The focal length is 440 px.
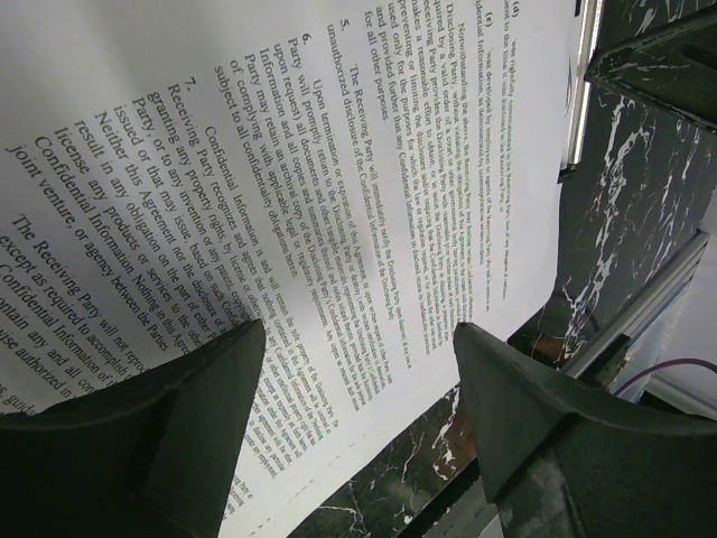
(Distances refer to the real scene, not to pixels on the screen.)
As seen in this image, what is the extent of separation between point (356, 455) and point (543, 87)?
0.203 m

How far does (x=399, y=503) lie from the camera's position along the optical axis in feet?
0.989

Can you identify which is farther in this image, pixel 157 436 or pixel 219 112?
pixel 219 112

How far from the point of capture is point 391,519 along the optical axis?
30.4 centimetres

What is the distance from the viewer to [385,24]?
132mm

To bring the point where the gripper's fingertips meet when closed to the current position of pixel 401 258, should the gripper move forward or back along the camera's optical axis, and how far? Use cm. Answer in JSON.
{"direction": "forward", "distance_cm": 3.5}

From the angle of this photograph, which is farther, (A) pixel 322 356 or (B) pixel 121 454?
(A) pixel 322 356

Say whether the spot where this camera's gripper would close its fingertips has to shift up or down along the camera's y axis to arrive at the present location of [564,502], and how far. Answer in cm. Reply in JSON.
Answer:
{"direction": "down", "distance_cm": 1.8}

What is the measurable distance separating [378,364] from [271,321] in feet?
0.234

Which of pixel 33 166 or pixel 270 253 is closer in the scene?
pixel 33 166

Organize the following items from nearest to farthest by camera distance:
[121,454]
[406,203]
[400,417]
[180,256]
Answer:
[121,454], [180,256], [406,203], [400,417]

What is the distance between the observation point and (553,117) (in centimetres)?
21.0

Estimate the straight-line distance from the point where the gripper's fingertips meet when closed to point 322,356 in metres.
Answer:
0.037

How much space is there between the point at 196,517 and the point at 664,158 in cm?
40.0

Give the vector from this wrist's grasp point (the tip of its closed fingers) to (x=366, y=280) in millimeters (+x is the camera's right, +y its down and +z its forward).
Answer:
(5, -16, 28)

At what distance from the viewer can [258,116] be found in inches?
4.72

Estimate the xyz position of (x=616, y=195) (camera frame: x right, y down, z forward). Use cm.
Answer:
(18.5, -5.6, 31.2)

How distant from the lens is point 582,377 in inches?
17.88

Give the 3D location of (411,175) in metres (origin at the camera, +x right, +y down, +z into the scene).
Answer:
(0.020, -0.037, 0.167)

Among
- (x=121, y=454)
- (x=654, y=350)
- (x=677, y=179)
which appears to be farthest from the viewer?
(x=654, y=350)

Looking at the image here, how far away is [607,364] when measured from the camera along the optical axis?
0.473 meters

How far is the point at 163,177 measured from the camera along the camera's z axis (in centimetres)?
11.1

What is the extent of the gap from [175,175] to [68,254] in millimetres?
32

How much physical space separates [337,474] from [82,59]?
209 mm

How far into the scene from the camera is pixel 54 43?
8.7cm

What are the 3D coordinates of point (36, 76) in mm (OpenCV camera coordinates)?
(-66, -40, 88)
